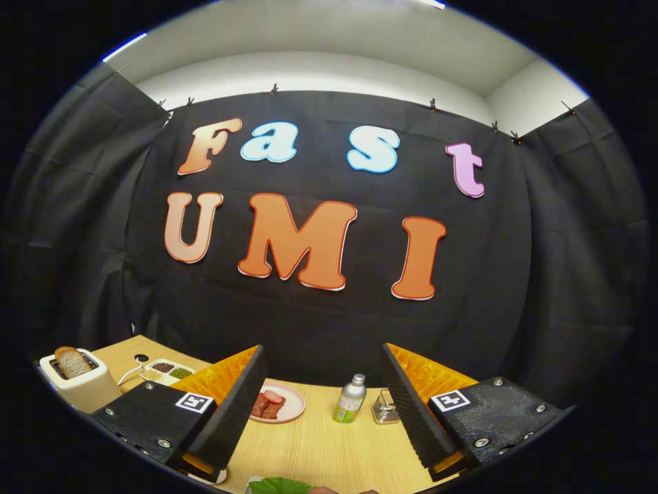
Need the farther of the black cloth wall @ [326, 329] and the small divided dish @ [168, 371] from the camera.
the black cloth wall
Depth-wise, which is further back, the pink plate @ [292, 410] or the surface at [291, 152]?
the surface at [291, 152]
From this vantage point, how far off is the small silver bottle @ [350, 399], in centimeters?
around 39.8 cm
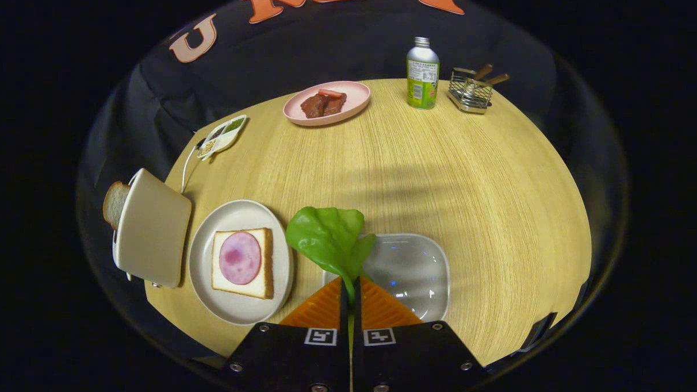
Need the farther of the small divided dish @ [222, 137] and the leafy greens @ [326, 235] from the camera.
the small divided dish
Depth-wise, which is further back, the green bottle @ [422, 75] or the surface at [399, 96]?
the surface at [399, 96]
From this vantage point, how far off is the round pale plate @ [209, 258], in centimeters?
around 22.8 cm
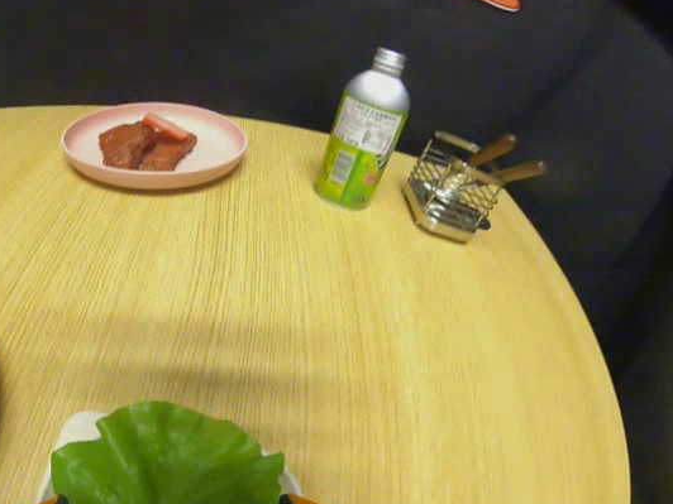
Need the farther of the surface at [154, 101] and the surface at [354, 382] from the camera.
the surface at [154, 101]
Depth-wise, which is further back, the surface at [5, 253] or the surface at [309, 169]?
the surface at [309, 169]
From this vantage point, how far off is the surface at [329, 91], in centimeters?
around 63.5 cm
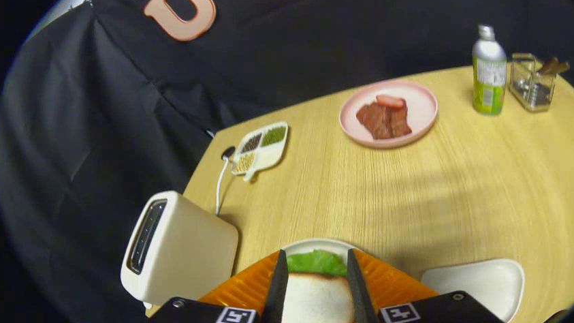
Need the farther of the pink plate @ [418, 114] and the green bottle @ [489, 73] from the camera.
the pink plate
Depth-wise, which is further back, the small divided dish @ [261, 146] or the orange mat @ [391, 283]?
the small divided dish
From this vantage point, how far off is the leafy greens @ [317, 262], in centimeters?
around 26.8 cm
